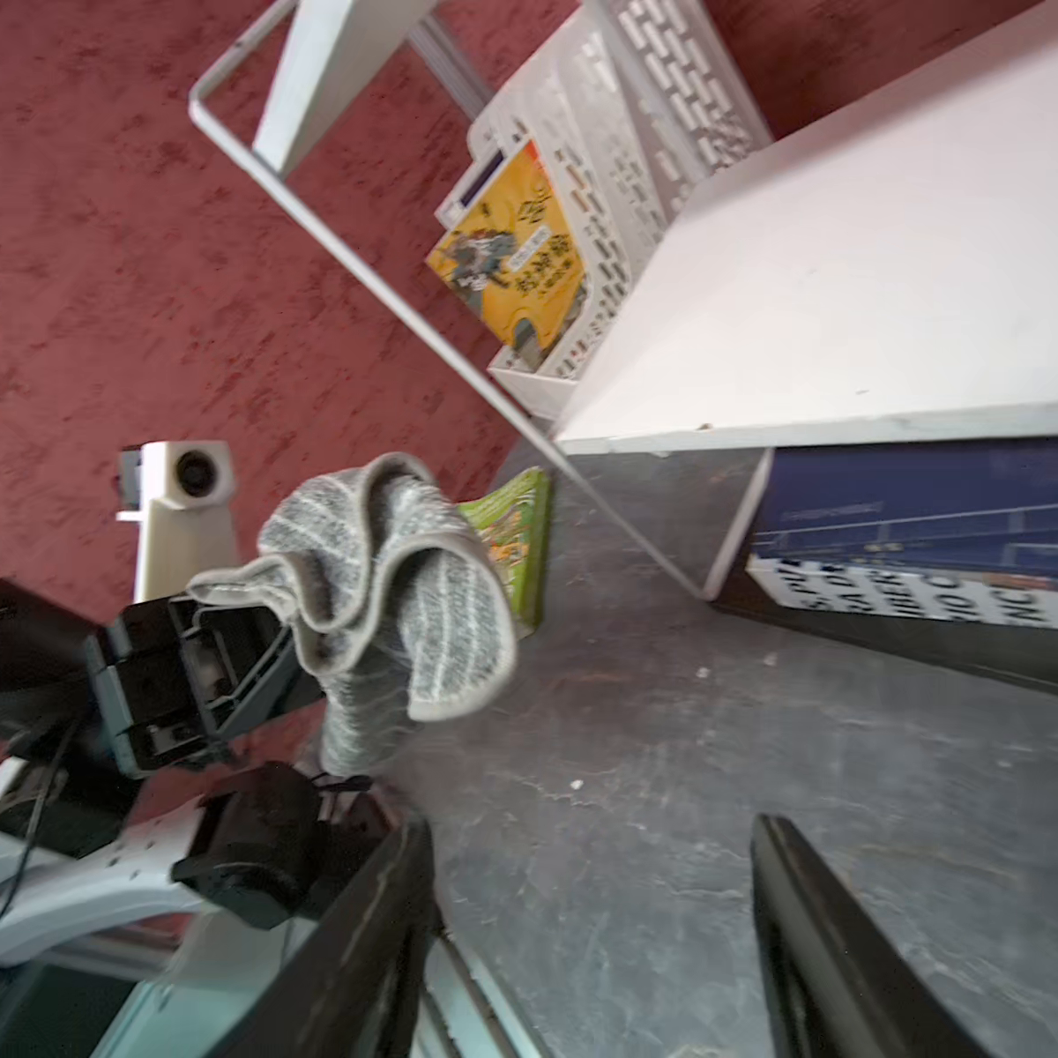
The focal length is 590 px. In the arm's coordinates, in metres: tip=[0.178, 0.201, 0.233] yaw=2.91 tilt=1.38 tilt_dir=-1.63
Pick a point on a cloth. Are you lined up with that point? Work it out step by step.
Cloth: at (374, 575)
Spot straight below the gripper: below the image
Error right in the image ≈ -0.105 m
Error up in the image ≈ 0.120 m
Image right, in the arm's axes = (cos(yaw), sin(yaw)) = (cos(2.91), sin(2.91)) = (-0.973, 0.230)
Image up, in the arm's axes = (-sin(yaw), cos(yaw)) = (-0.230, -0.973)
Move = error right × image right + error up × image up = -0.105 × (-0.973, 0.230) + 0.120 × (-0.230, -0.973) = (0.075, -0.141) m
Target = tip + move = (0.178, 0.201) + (0.075, -0.141) = (0.253, 0.060) m
Distance to move = √(0.075² + (-0.141)²) = 0.160 m
Lined up (within 0.02 m)? 0.160 ≥ 0.02, so no
